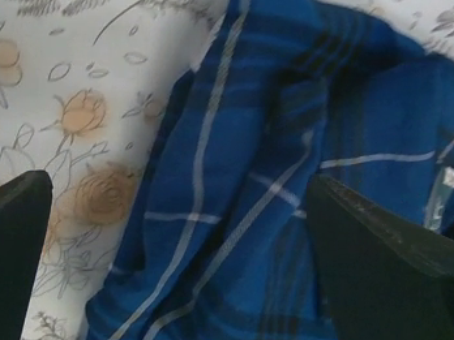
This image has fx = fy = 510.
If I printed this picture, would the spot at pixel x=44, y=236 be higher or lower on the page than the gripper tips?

Lower.

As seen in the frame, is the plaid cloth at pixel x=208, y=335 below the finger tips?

Yes.

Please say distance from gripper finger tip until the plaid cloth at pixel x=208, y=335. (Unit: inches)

3.1in.

